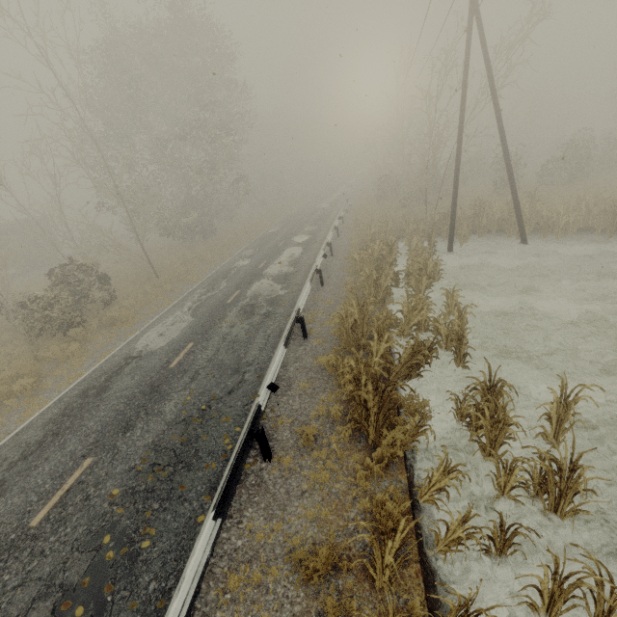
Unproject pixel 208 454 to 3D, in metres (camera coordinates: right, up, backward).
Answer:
(-2.27, -3.33, -7.03)

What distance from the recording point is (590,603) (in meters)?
4.45

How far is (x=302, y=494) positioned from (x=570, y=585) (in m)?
4.03

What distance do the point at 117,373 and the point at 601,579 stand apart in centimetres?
1254

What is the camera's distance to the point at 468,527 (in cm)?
451

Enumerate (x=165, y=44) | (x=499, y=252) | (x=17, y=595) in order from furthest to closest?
(x=165, y=44) > (x=499, y=252) > (x=17, y=595)

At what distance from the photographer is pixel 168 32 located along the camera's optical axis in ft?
71.6

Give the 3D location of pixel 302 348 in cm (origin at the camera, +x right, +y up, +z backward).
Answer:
(-22, -139, -1073)

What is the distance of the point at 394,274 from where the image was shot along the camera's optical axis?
14.1 meters

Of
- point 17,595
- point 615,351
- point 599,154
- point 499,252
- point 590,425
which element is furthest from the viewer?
point 599,154

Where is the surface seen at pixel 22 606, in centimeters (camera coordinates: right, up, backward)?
(-451, -470, -486)

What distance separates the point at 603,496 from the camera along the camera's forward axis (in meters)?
5.63

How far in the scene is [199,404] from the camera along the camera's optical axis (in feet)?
28.2

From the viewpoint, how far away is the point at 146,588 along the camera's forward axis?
4867 millimetres

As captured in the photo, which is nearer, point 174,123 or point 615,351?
point 615,351

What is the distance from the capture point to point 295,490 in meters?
6.12

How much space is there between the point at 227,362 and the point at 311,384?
10.5 ft

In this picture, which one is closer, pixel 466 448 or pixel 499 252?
pixel 466 448

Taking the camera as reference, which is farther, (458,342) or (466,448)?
(458,342)

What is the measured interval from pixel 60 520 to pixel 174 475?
7.09 feet

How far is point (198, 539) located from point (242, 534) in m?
0.77

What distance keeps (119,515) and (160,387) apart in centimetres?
404
